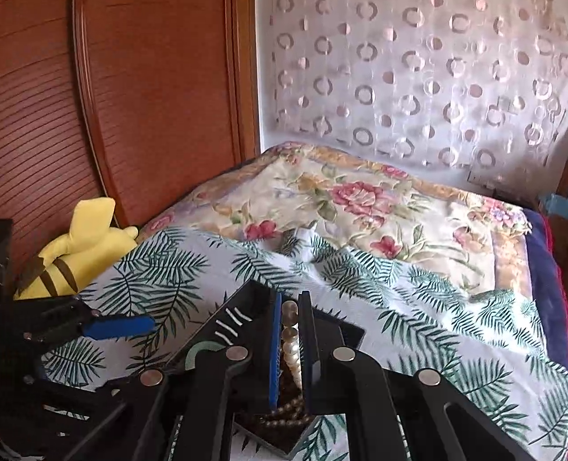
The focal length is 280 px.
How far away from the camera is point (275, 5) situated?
1.599 metres

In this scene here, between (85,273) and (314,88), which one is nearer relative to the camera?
(85,273)

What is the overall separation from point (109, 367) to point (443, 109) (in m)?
2.041

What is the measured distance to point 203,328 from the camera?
0.232 metres

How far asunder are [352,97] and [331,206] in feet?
3.999

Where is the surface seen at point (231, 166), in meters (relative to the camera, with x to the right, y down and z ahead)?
(-0.267, -0.326, 1.354)

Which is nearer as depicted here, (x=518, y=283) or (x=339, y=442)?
(x=339, y=442)

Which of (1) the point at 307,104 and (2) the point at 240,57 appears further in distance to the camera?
(1) the point at 307,104

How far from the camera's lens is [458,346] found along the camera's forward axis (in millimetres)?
246

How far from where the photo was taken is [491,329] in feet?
1.654

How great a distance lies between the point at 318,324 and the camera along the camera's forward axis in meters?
0.096

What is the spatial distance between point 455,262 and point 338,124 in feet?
5.031

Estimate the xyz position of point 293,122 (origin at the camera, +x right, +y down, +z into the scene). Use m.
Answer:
(0.073, -0.888, 2.141)

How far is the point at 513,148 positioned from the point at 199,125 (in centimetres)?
193.6

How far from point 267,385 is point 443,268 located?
0.821m

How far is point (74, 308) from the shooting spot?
0.162 meters

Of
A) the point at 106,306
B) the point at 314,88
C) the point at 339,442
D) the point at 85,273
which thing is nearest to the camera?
the point at 339,442

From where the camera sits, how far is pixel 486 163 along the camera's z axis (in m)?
1.495

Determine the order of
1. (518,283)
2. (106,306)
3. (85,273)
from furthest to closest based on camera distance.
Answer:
(518,283) → (85,273) → (106,306)

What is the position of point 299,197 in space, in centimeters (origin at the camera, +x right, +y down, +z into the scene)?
(5.9, -12.6, 105.9)

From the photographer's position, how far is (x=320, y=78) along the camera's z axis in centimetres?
182.3

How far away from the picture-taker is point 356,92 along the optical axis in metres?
1.757

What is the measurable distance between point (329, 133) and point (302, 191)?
1.156 meters
